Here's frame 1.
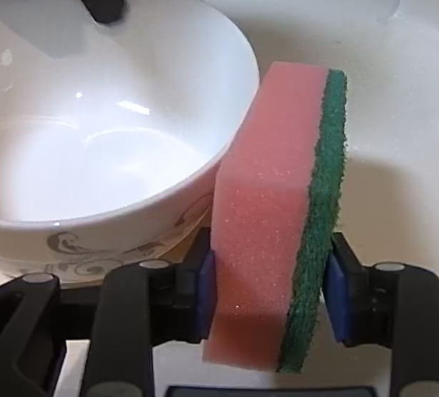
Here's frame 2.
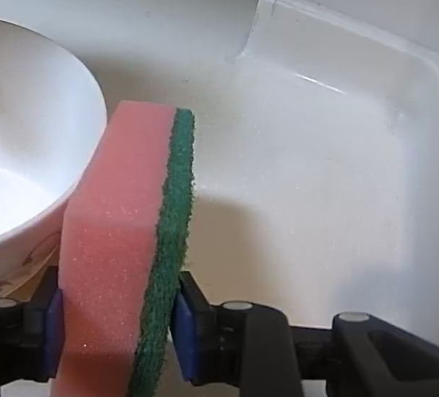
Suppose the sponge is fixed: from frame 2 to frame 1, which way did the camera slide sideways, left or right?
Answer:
left
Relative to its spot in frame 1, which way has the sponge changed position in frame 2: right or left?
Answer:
left
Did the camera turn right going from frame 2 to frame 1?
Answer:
no
